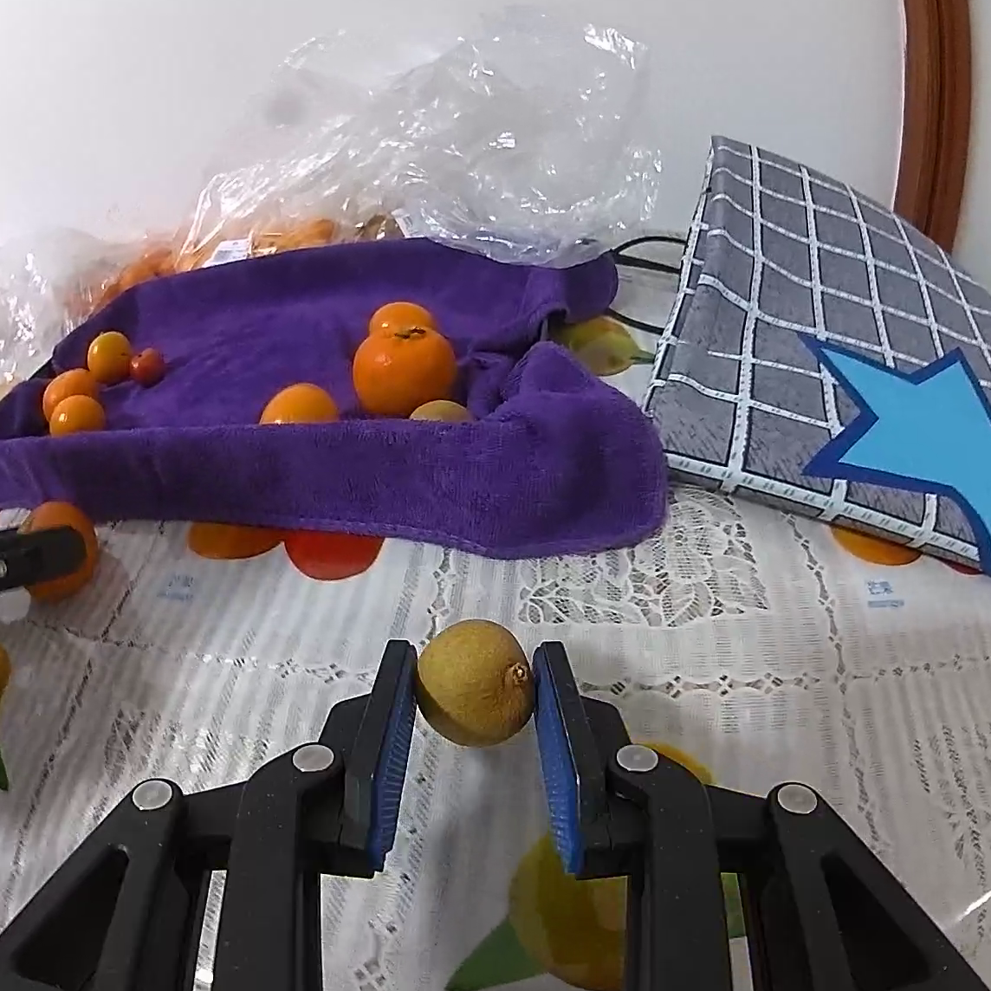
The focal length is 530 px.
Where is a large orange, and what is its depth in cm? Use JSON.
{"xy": [404, 371], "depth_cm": 19.8}
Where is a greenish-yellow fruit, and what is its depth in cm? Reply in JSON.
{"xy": [476, 691], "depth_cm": 10.5}
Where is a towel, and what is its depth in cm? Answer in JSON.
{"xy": [558, 465], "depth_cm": 15.6}
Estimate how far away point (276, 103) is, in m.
0.336
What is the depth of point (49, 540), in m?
0.148
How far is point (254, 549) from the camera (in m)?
0.183
